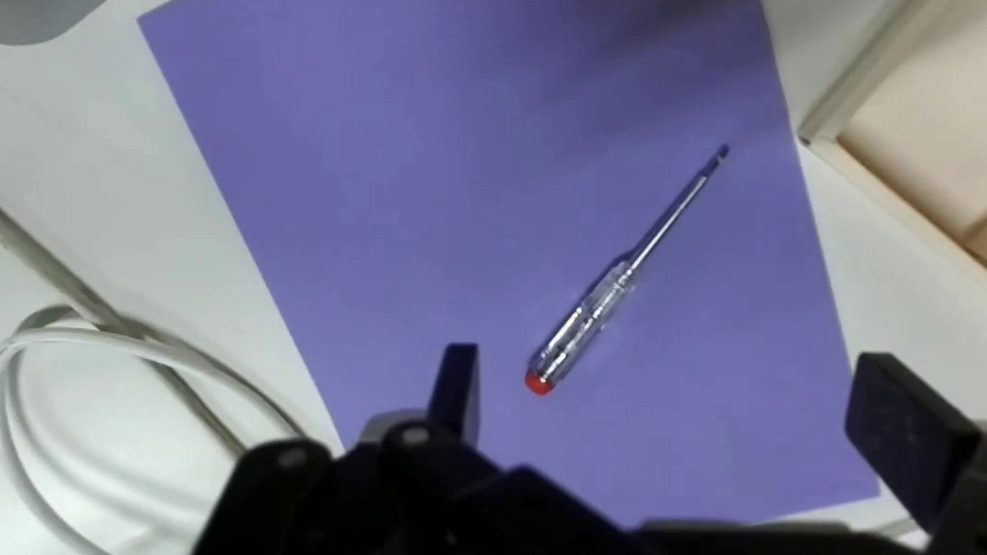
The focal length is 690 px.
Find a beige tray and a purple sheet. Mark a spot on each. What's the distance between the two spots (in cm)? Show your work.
Beige tray: at (973, 120), depth ≈ 28.0 cm
Purple sheet: at (461, 109), depth ≈ 30.8 cm
Offset across the image ≈ 21.0 cm
Depth offset = 30.8 − 28.0 = 2.8 cm
Distance = √(offset across the image² + depth offset²) = √(21.0² + 2.8²) = 21.2 cm
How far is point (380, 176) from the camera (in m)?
0.32
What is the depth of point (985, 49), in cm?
27.1
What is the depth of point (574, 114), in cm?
30.3
